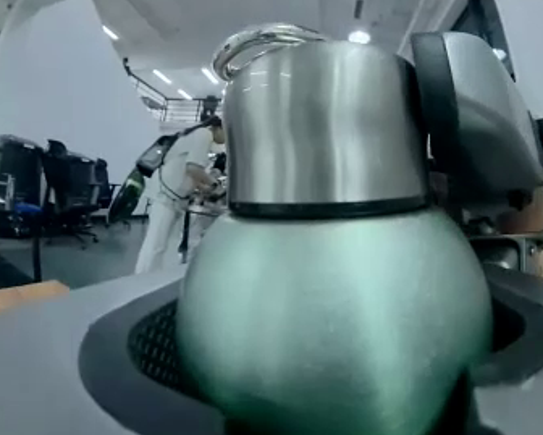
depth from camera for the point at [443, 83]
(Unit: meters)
around 0.047 meters
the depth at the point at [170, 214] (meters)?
around 1.600 meters
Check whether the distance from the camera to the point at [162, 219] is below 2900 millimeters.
yes
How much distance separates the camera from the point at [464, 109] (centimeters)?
around 4.8 centimeters
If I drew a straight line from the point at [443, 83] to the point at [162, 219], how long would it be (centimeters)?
around 170.8 centimeters
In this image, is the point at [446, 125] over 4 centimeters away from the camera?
yes
